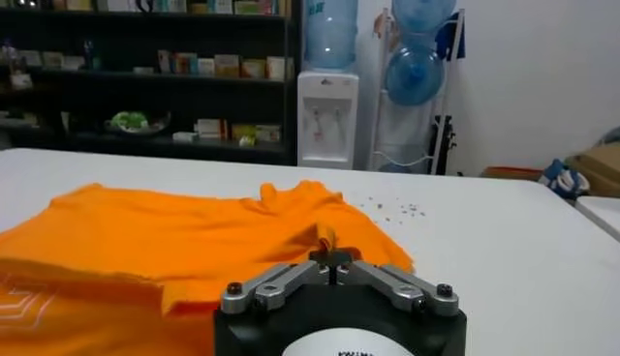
From this vantage point, how far off is the shirt located at (194,242)?
(1) 0.857 m
(2) 3.394 m
(3) 0.431 m
(4) 1.706 m
3
Depth reading at the surface at (493,230)?
(1) 0.232 m
(2) 0.476 m
(3) 0.113 m
2
What distance is there between the surface at (493,230) and the shirt located at (194,242)?
(1) 0.094 m
(2) 0.202 m
(3) 0.437 m
3
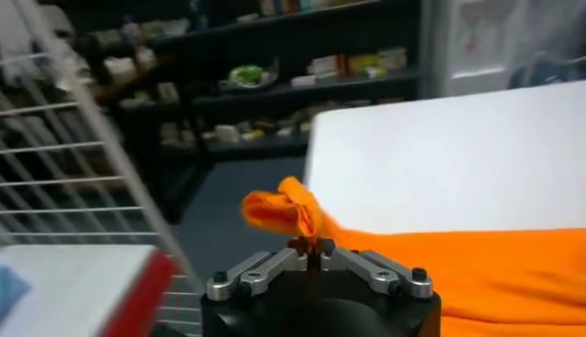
From this vantage point, how far off is the surface at (559,41)?
(1) 2.928 m
(2) 1.655 m
2
Depth reading at the surface at (300,140)?
(1) 3.497 m
(2) 1.899 m
2
What distance is there between the surface at (240,170) and the surface at (537,306)?
(1) 1.840 m
(2) 7.622 m
(3) 3.745 m
(4) 0.904 m
1
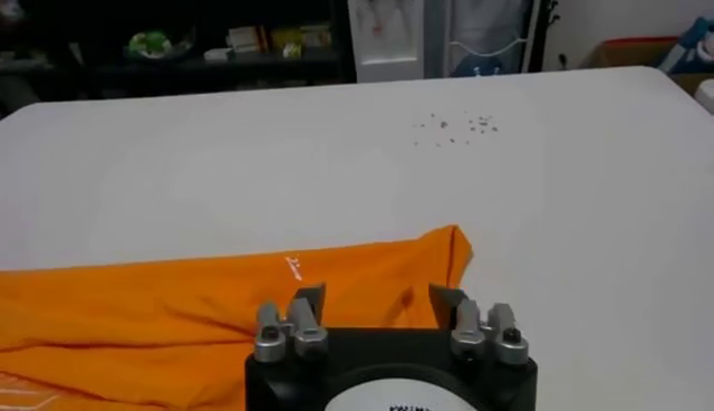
From this vantage point, how far off is the orange cloth located at (368,293)?
(1) 0.210 m
(2) 0.308 m
2
Depth reading at the surface at (551,286)?
(1) 0.092 m
(2) 0.318 m
(3) 0.210 m
(4) 0.139 m
2
What distance is there between the surface at (606,314) and the orange cloth located at (368,293)?
(1) 0.332 m
(2) 0.194 m
(3) 0.570 m
2
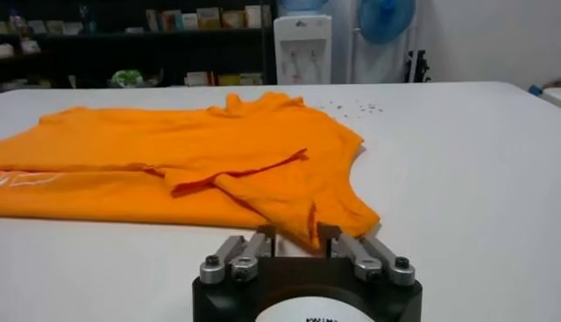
From this vantage point, how far off is the shirt located at (175,157)?
(1) 0.085 m
(2) 0.771 m
(3) 0.370 m
(4) 0.178 m
3
Depth reading at the surface at (517,126)?
(1) 0.569 m
(2) 0.398 m
(3) 0.279 m
(4) 0.813 m
2
What distance is there between the surface at (517,126) and the shirt located at (175,157)?
(1) 0.262 m
(2) 0.147 m
(3) 0.841 m
(4) 0.470 m
4
